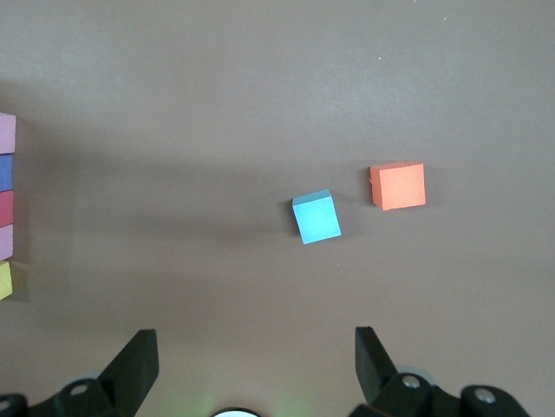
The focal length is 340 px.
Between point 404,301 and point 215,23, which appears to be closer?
point 215,23

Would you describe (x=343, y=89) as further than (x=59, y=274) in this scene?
No

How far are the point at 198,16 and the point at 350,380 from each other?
25.86 inches

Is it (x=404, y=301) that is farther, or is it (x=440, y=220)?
(x=404, y=301)

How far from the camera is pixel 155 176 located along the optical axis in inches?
21.43

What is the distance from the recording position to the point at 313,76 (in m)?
0.496

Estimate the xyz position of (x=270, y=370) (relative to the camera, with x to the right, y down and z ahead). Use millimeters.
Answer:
(-18, 296, 617)

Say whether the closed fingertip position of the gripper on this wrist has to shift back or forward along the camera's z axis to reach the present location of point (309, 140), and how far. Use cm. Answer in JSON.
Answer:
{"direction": "forward", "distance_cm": 35.4}

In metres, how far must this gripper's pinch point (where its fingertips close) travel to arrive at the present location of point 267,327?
0.459

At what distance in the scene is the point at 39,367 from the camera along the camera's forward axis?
2.107 ft

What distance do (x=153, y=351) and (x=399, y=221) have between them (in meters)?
0.468

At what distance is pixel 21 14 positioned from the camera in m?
0.498

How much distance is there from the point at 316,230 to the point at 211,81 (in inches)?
10.78

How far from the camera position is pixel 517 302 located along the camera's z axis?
0.561m

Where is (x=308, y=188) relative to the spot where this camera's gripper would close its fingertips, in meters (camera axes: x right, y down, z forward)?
(0.056, -0.094, 0.371)

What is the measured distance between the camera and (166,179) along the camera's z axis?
0.544 m

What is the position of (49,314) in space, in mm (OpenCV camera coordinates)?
(-425, 193, 615)

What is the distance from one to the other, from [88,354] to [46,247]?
220 mm

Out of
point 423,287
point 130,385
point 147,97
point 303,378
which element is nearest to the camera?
point 130,385

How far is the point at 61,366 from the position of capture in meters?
0.639

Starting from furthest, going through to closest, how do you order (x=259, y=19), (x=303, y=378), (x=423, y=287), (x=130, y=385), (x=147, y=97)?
(x=303, y=378), (x=423, y=287), (x=147, y=97), (x=259, y=19), (x=130, y=385)

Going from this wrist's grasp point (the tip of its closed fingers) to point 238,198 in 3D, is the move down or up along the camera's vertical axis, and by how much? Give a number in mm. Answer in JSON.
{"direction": "up", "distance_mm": 78}

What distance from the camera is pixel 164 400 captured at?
25.39 inches

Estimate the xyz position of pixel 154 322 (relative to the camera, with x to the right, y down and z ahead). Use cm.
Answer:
(-22.7, 20.5, 60.7)

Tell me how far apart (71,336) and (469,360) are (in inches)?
28.69

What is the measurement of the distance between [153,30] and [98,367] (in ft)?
1.988

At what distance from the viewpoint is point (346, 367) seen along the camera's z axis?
0.607 metres
